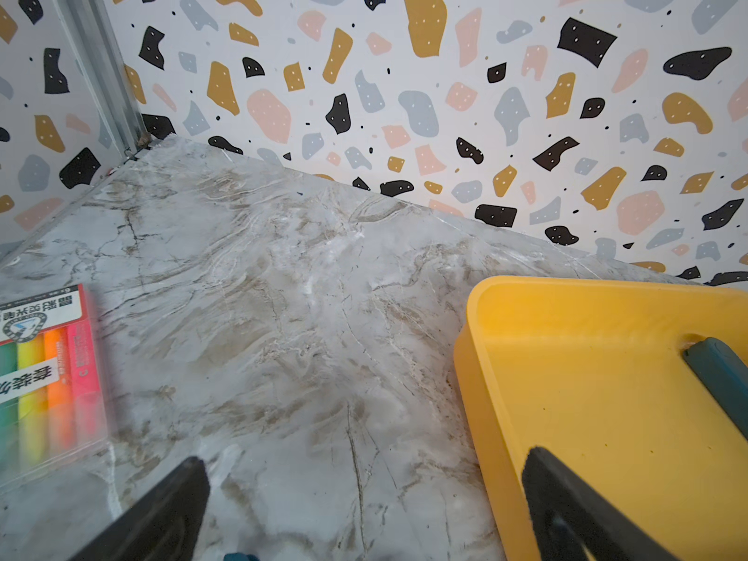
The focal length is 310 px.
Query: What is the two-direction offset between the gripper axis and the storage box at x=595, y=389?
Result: right: 21.6 cm and down: 11.6 cm
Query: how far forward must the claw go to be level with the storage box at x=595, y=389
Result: roughly 15.6 cm
